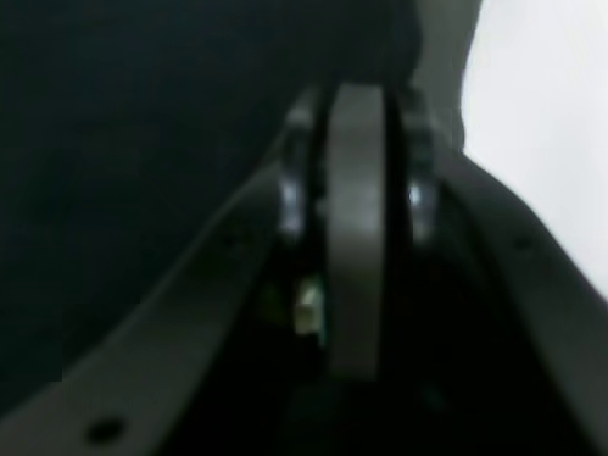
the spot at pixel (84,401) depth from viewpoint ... 0.07 m
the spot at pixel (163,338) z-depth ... 0.07 m
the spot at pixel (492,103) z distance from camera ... 0.19 m
